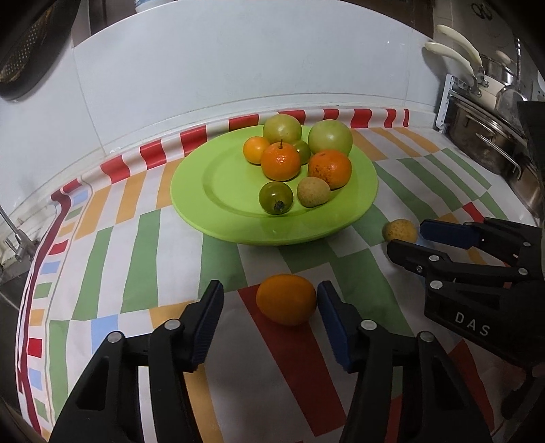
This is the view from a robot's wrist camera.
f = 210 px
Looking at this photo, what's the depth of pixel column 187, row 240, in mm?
It's about 170 mm away.

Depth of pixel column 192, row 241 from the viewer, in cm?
Close to 17.0 cm.

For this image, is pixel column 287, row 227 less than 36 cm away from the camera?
yes

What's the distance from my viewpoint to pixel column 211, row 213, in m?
About 0.172 m.

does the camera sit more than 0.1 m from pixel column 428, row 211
yes

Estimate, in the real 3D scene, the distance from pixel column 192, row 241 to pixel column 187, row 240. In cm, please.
Around 0.5 cm.

